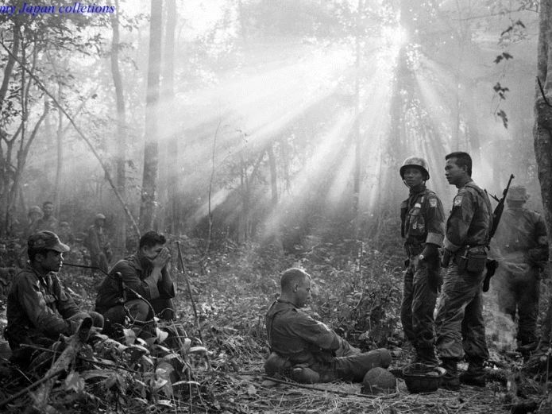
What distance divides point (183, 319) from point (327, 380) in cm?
240

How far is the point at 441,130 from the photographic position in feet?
79.9

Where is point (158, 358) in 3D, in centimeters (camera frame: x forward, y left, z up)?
(366, 87, -112)

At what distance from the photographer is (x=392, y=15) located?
1986 cm

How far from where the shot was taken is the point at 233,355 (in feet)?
19.2

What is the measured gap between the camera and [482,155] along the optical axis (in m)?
30.5

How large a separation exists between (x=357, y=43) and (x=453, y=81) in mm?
4369

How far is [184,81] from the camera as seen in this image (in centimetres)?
2809

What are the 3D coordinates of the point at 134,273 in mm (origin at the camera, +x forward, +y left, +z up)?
(5267, 1506, -711)

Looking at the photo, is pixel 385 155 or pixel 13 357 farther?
pixel 385 155

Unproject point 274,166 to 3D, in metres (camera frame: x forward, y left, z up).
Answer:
(21.40, 0.07, 1.75)

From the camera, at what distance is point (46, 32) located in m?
10.4

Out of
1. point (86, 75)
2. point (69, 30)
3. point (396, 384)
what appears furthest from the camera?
point (86, 75)

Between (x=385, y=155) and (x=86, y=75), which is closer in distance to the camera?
(x=385, y=155)

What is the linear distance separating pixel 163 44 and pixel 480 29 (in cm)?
1944

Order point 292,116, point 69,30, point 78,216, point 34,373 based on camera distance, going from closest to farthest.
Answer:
point 34,373 < point 69,30 < point 78,216 < point 292,116

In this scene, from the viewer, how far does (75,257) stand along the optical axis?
1195 cm

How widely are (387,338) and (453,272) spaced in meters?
1.62

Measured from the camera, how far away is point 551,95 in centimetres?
486

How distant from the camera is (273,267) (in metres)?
11.6

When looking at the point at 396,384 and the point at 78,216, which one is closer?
the point at 396,384

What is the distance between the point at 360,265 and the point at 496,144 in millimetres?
22223

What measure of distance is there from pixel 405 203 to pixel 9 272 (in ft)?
22.8
